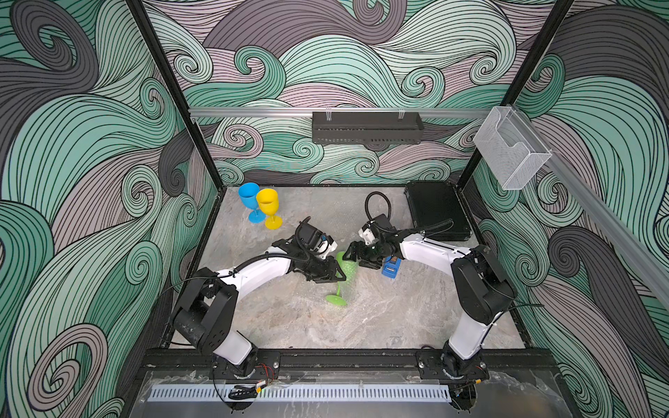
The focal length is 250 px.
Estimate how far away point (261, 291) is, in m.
0.901
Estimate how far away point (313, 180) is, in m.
1.266
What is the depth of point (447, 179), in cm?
126.7
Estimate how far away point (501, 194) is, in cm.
100.1
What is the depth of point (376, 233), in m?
0.776
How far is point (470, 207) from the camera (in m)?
1.218
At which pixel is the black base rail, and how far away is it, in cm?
(350, 359), 76.4 cm
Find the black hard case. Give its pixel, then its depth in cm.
(446, 218), 63.4 cm
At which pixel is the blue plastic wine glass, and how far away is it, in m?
(249, 191), 1.017 m
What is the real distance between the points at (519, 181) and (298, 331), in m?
0.852
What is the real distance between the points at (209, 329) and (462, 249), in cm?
51.7
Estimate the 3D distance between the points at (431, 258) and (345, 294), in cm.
34.9
